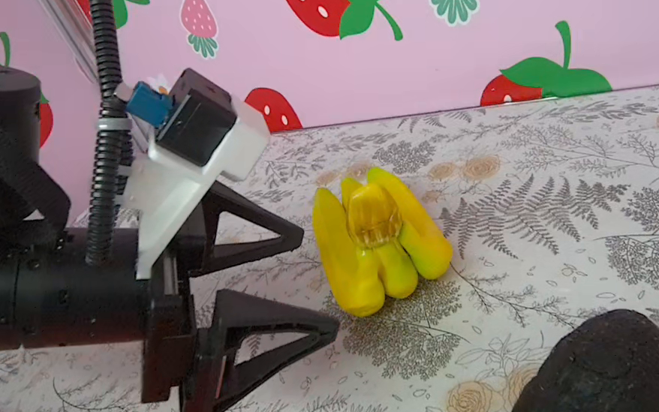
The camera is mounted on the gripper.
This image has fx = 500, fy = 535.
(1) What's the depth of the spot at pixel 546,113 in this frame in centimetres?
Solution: ~51.4 cm
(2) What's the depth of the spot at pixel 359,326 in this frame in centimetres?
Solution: ~39.8 cm
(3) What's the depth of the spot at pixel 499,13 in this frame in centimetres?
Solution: ~54.3 cm
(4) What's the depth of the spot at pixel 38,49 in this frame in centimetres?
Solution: ~84.7 cm
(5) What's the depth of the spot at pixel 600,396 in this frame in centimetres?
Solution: ~23.3 cm
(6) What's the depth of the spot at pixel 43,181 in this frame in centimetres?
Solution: ~24.1 cm
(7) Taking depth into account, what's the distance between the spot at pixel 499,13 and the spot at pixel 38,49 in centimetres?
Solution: ~73.0 cm
